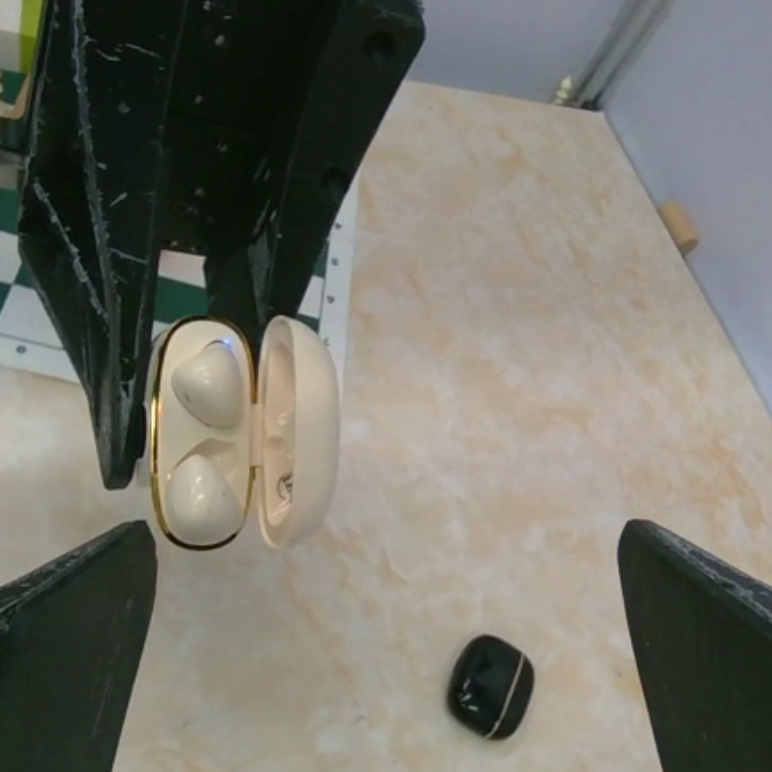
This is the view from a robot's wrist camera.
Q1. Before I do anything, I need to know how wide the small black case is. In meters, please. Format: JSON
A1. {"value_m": 0.044}

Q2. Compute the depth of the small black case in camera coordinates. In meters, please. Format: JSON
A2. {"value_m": 0.415}

